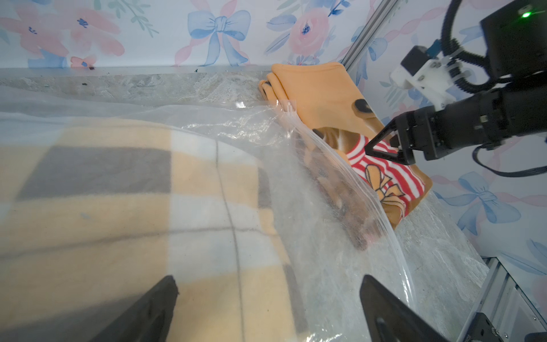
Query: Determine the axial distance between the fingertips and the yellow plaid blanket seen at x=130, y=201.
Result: 6.9 cm.
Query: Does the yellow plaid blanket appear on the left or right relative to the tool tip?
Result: Left.
